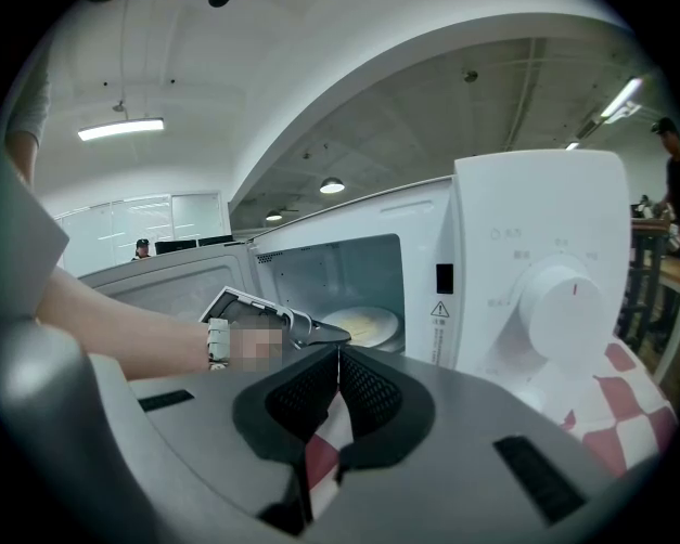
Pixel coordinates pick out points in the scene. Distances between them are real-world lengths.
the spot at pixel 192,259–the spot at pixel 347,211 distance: 26.5 cm.
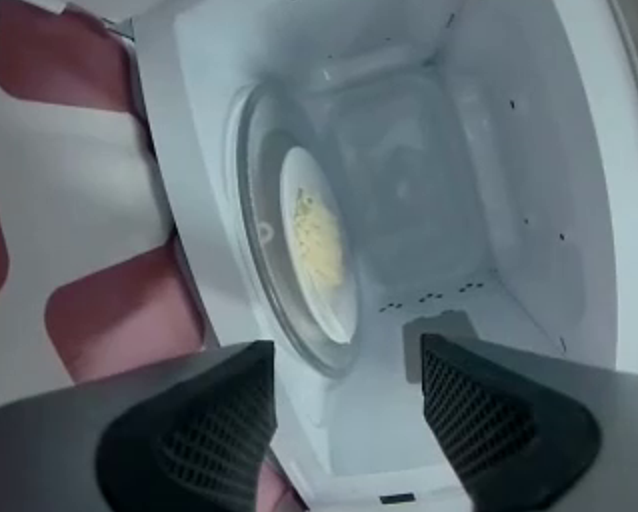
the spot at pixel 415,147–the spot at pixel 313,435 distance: 31.7 cm.
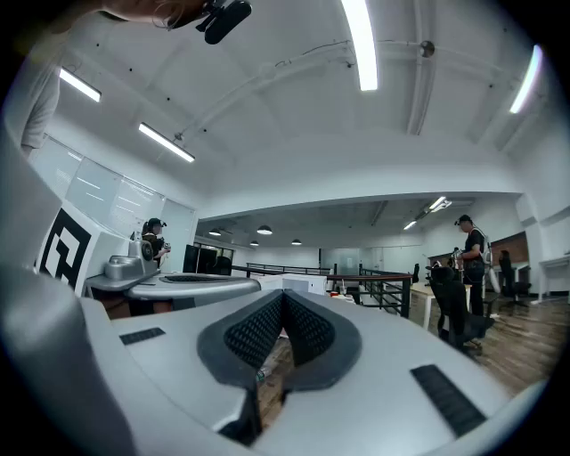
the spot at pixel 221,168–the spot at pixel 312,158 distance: 281.7 cm.
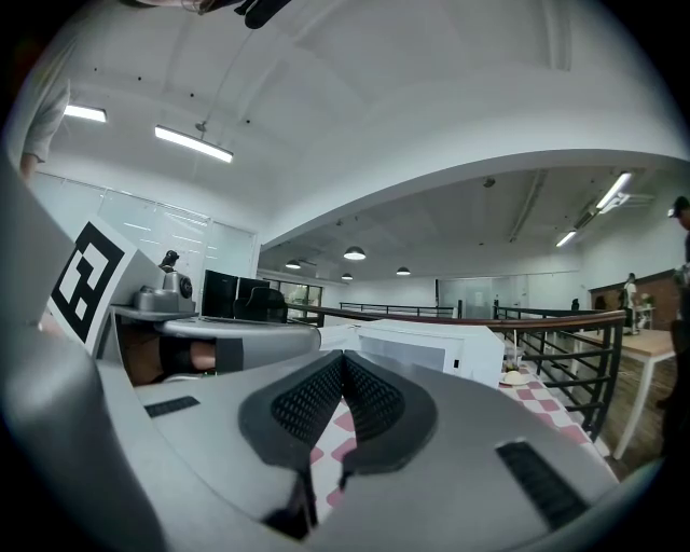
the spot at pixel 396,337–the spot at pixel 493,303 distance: 619.6 cm.
